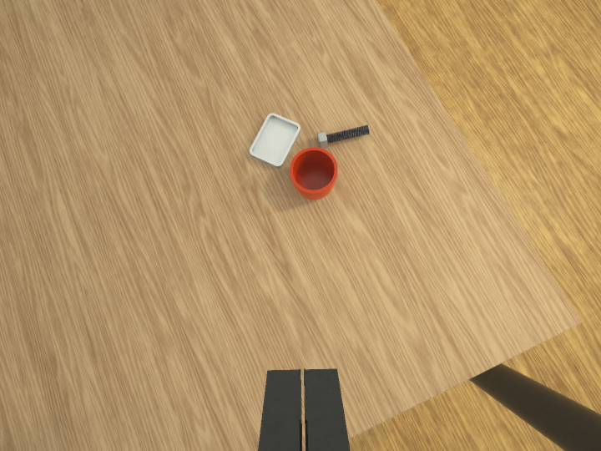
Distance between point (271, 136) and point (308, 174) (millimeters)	92
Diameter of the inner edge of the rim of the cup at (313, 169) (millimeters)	61
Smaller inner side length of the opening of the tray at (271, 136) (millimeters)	54
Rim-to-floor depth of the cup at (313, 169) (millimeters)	52
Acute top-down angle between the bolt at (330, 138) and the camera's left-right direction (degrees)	12
